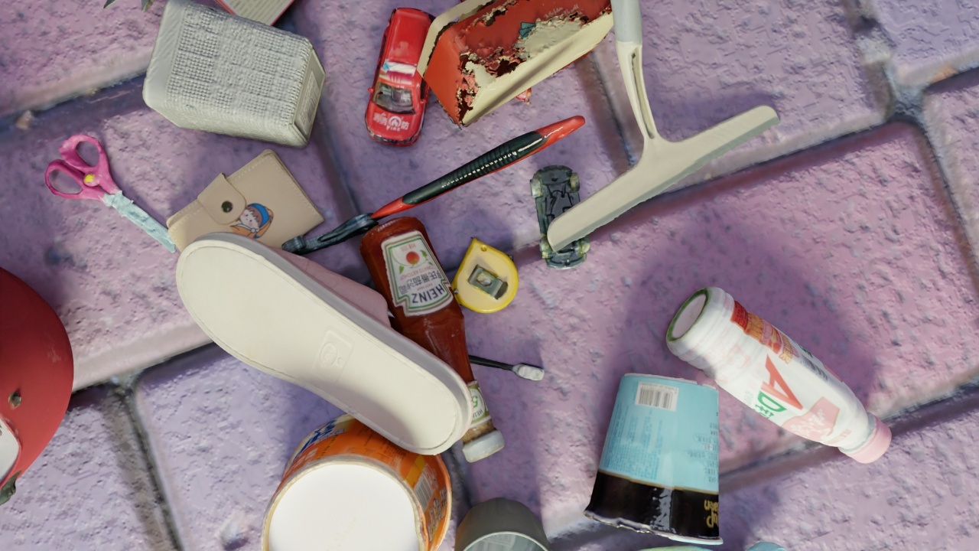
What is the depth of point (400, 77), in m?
0.586
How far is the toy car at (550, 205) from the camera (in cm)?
60.9
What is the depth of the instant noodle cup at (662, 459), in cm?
57.3
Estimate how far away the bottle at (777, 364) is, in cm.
59.3
